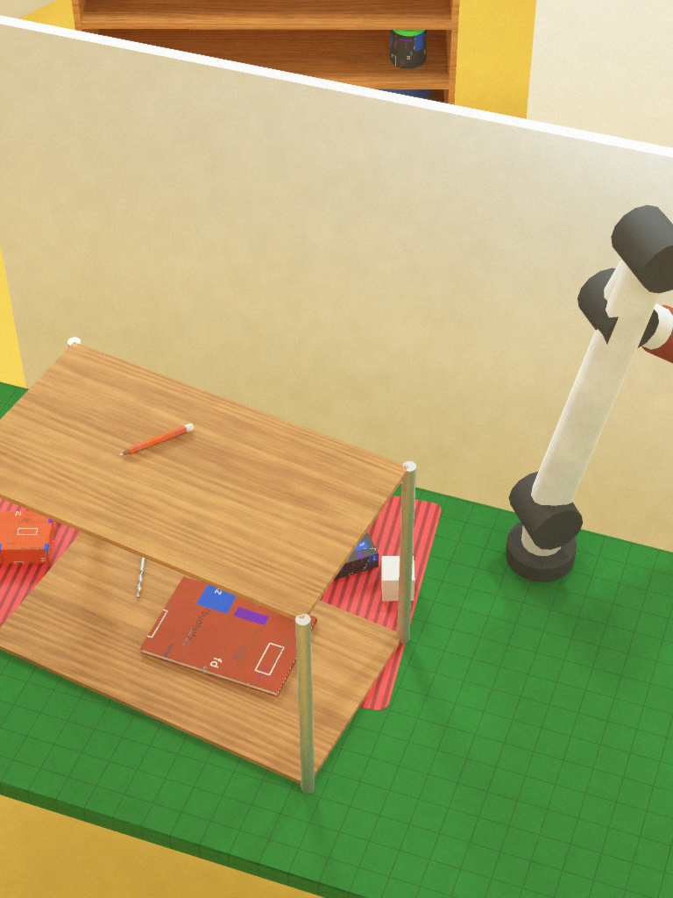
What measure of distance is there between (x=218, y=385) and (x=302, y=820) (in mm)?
1029

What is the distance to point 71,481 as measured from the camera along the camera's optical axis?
201.7cm

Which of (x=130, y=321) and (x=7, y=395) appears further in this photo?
(x=130, y=321)

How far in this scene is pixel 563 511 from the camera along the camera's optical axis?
7.343 feet

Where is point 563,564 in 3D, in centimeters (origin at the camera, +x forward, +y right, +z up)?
(230.6, 30.0, -15.2)

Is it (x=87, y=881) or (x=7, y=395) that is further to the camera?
(x=87, y=881)

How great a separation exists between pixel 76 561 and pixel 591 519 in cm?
91.1

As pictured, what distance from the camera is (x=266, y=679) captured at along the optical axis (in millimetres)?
2193

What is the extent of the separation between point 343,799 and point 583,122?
6.655ft

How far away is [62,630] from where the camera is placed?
89.00 inches

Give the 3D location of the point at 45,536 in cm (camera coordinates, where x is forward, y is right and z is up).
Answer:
(234.9, -39.2, -11.7)

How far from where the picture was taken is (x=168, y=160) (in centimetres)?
262.2

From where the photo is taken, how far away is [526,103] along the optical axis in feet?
14.774

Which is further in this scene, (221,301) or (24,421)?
(221,301)

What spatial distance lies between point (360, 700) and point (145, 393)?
18.35 inches

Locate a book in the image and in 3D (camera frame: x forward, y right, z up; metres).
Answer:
(224, 637), at (2.239, -0.143, -0.242)

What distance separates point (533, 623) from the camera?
2276mm

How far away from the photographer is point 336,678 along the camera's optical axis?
7.233 ft
